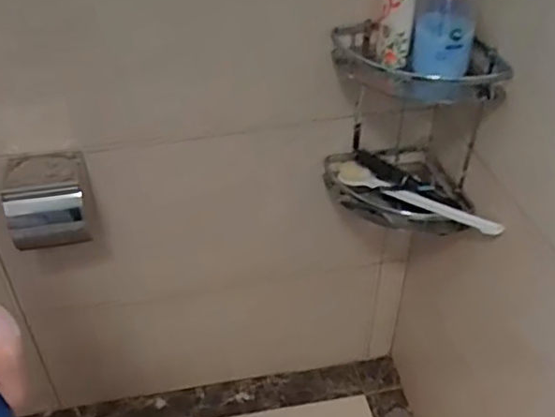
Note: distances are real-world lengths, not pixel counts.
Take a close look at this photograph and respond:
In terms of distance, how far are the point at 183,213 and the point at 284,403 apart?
0.587 meters

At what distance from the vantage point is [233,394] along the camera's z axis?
1389 mm

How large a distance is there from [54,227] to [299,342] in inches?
26.98

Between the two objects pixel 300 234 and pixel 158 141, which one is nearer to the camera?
pixel 158 141

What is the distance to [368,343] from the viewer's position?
4.753ft

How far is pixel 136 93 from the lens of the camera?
2.640 feet

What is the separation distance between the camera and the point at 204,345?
1.298 meters

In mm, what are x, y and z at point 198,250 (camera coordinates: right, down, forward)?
(-150, 80, 1129)

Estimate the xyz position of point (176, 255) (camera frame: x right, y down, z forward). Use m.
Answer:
(-0.192, 0.089, 1.120)

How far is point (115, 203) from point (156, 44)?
15.27 inches

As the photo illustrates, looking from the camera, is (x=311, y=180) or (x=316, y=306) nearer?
(x=311, y=180)

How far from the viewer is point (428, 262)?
129.6 cm

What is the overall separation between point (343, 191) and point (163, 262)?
36.6cm

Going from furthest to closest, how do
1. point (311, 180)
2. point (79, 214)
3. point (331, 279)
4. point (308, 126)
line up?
point (331, 279) > point (311, 180) > point (308, 126) > point (79, 214)

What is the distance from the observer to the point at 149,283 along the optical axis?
113.9 centimetres

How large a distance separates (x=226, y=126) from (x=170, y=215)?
22.8cm

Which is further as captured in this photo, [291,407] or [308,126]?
[291,407]

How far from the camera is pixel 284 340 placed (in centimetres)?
136.6

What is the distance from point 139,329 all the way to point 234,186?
39.0 centimetres

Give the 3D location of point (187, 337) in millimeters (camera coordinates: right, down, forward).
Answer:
(-193, 277, 1270)

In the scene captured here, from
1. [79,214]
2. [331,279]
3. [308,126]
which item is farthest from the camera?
[331,279]

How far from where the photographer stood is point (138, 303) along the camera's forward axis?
45.85 inches

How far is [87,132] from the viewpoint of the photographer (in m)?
0.867
